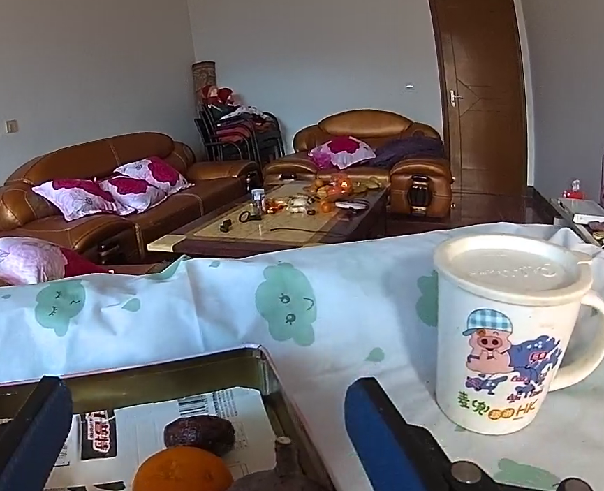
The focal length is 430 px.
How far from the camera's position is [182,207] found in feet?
8.648

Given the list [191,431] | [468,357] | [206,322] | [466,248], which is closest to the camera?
[191,431]

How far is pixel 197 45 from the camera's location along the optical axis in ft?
14.361

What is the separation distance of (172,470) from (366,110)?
421.3cm

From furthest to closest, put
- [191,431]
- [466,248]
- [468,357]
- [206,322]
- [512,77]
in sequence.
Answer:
[512,77] → [206,322] → [466,248] → [468,357] → [191,431]

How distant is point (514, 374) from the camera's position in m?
0.203

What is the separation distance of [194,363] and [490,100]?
4.414 metres

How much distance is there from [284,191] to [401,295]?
2.064 m

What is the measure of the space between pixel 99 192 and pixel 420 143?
2566mm

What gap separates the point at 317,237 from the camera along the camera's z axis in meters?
1.640

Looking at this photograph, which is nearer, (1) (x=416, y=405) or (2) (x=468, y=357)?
(2) (x=468, y=357)

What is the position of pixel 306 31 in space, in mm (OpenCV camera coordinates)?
(138, -2208, 4067)

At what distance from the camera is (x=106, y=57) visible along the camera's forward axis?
10.349 ft

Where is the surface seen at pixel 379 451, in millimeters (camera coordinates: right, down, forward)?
(20, 46, 90)

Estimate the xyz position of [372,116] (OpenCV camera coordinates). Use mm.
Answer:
(692, -1186, 3863)

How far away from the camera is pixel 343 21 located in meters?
3.954

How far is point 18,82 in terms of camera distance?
2.333 metres

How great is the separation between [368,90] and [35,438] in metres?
4.407

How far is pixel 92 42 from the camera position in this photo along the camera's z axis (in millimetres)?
2984

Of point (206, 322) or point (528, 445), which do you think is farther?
point (206, 322)

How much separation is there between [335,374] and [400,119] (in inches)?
150.37

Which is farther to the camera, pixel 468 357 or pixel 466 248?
pixel 466 248

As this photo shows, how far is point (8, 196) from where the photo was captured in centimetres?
210.1
